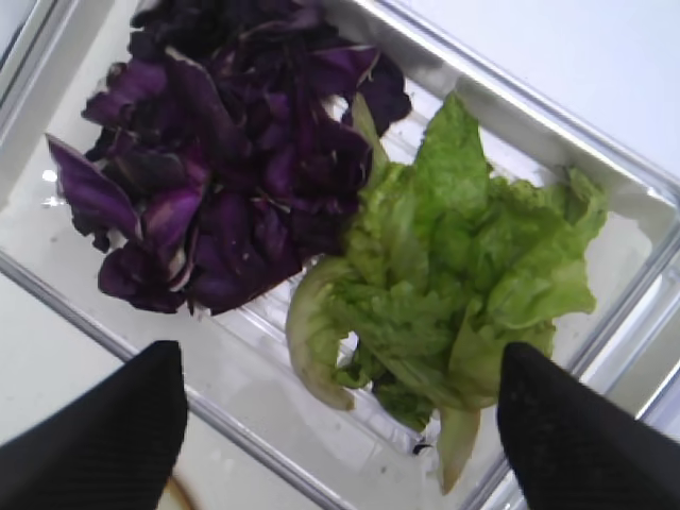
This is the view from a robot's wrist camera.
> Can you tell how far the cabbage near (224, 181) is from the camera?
It's 187 millimetres away.
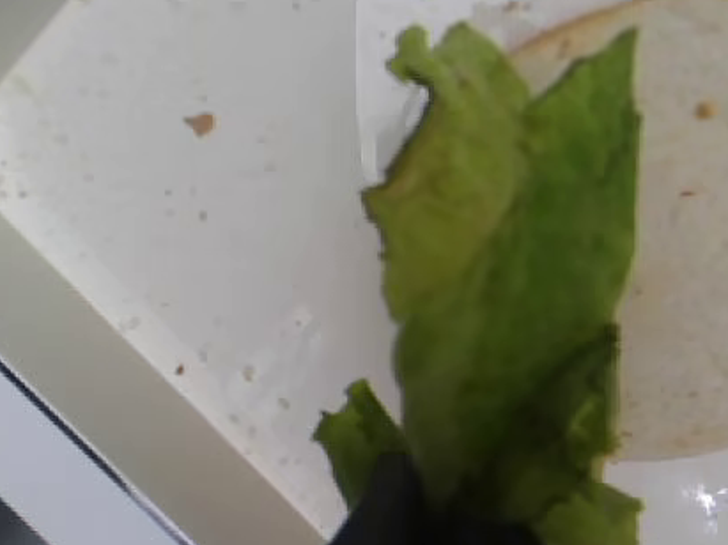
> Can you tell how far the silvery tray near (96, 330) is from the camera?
It's 213 millimetres away.
